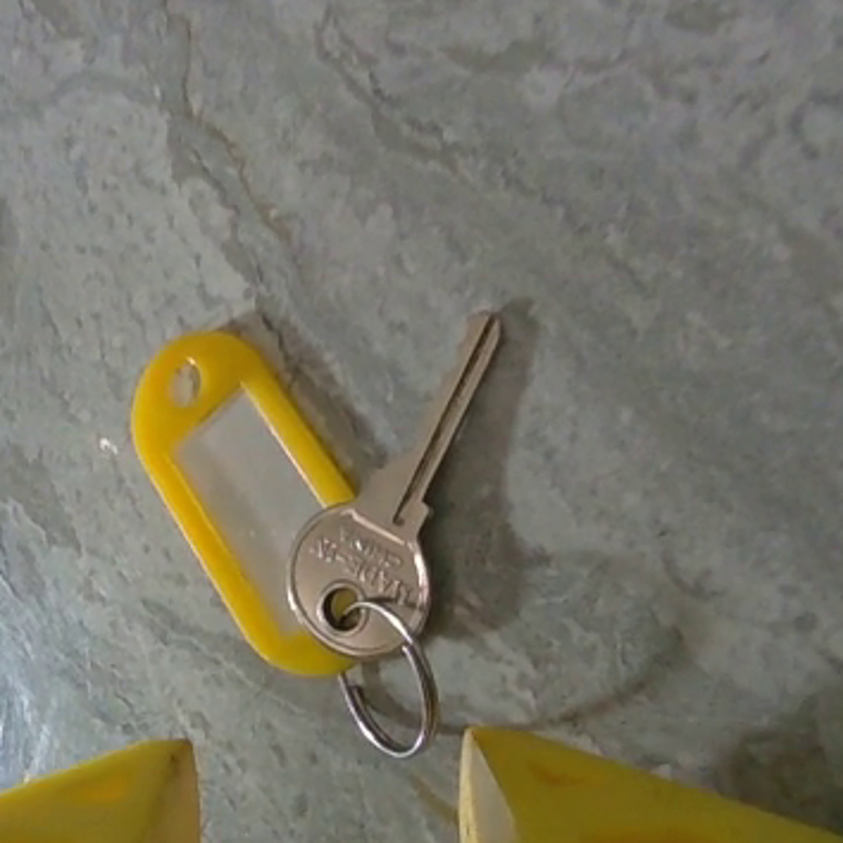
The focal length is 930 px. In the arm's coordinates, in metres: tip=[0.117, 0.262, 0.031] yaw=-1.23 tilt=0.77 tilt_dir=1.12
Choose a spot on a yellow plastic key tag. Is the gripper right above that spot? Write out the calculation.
Yellow plastic key tag: at (234, 494)
Spot straight below the gripper: (413, 741)
Gap right in the image ~ -0.024 m
Gap up in the image ~ 0.030 m
Image right, in the arm's axes = (cos(yaw), sin(yaw)) = (cos(-1.23), sin(-1.23)) = (0.334, -0.942)
Image up, in the arm's axes = (-sin(yaw), cos(yaw)) = (0.942, 0.334)
Move = gap right * image right + gap up * image up = -0.024 * (0.334, -0.942) + 0.030 * (0.942, 0.334) = (0.020, 0.033) m
Target = tip + move = (0.117, 0.262) + (0.020, 0.033) = (0.137, 0.295) m
Length of the move = sqrt(0.020**2 + 0.033**2) = 0.039 m
Lined up (within 0.02 m)? 0.039 >= 0.02, so no
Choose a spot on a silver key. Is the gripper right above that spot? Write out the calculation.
Silver key: at (394, 525)
Spot straight below the gripper: (413, 741)
Gap right in the image ~ 0.000 m
Gap up in the image ~ 0.026 m
Image right, in the arm's axes = (cos(yaw), sin(yaw)) = (cos(-1.23), sin(-1.23)) = (0.334, -0.942)
Image up, in the arm's axes = (-sin(yaw), cos(yaw)) = (0.942, 0.334)
Move = gap right * image right + gap up * image up = 0.000 * (0.334, -0.942) + 0.026 * (0.942, 0.334) = (0.024, 0.009) m
Target = tip + move = (0.117, 0.262) + (0.024, 0.009) = (0.141, 0.271) m
Length of the move = sqrt(0.024**2 + 0.009**2) = 0.026 m
Lined up (within 0.02 m)? 0.026 >= 0.02, so no
